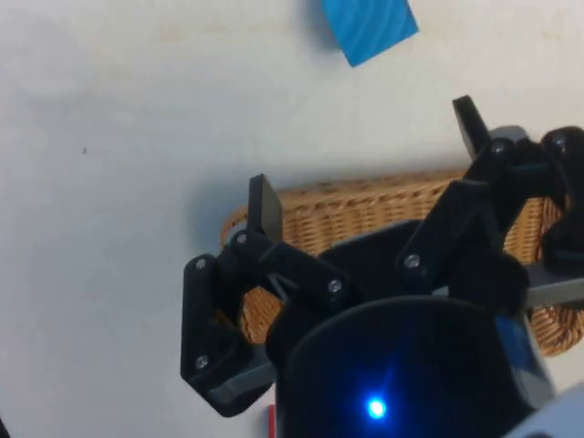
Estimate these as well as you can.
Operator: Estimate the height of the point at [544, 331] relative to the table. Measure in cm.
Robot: 4.5 cm
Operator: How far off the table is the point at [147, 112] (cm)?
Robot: 0.0 cm
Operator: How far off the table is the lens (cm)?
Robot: 41.4 cm
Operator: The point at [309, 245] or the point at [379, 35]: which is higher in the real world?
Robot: the point at [379, 35]
